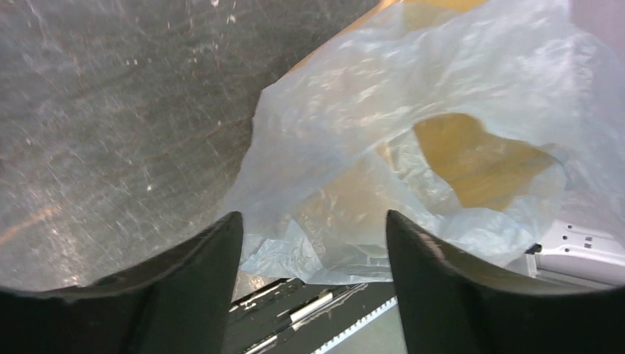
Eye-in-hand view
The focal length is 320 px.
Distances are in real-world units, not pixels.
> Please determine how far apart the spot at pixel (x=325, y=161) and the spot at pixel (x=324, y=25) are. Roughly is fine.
36 centimetres
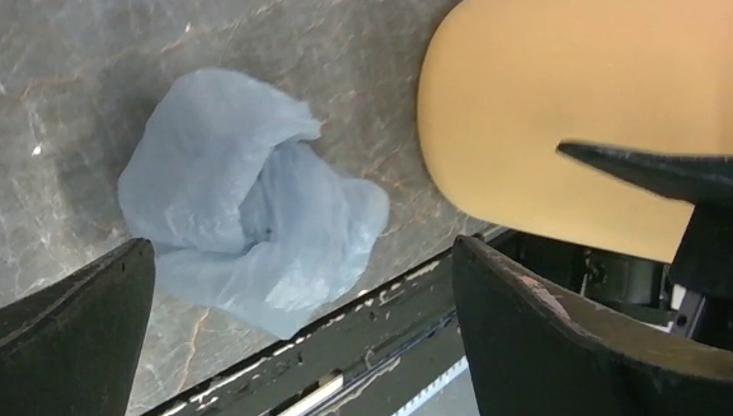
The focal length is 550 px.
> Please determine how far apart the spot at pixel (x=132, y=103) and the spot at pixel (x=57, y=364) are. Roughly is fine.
22 centimetres
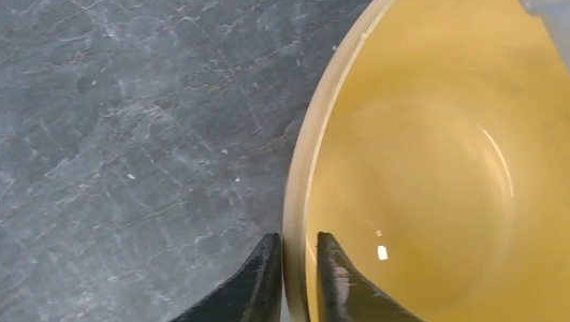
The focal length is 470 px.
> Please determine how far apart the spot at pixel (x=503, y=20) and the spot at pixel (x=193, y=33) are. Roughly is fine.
23 centimetres
